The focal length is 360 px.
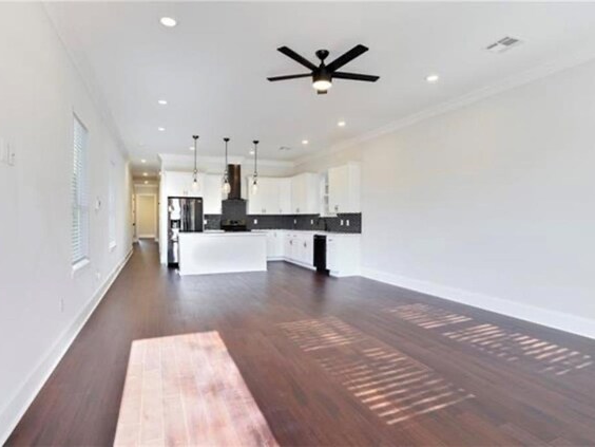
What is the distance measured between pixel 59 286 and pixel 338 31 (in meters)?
3.32

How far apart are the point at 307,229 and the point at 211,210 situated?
8.59 feet

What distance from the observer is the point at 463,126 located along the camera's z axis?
5.10m

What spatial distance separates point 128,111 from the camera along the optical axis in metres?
5.57

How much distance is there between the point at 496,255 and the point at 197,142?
6.05 meters

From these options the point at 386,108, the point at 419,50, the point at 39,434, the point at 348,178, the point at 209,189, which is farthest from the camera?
the point at 209,189

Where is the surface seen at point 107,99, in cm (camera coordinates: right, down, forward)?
(-267, -173, 502)

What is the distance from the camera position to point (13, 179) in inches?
84.8

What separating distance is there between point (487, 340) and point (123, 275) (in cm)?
663

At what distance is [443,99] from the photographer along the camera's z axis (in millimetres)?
5143

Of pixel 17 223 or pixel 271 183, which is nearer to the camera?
pixel 17 223

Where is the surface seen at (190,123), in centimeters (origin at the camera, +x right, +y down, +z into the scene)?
(-186, -174, 624)

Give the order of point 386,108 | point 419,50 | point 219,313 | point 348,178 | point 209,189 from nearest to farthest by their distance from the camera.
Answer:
point 419,50 < point 219,313 < point 386,108 < point 348,178 < point 209,189

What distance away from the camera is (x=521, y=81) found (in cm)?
426

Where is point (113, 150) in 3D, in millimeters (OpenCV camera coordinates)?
(-3538, -1397, 6887)

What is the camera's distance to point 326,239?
24.9 feet

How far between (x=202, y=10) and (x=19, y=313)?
2532 mm

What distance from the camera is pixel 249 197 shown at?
9.92m

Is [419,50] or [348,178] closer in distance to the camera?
[419,50]

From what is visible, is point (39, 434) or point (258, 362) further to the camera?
point (258, 362)

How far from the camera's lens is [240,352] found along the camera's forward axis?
3.20m

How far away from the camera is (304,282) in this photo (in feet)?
21.8

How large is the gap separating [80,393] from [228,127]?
501cm
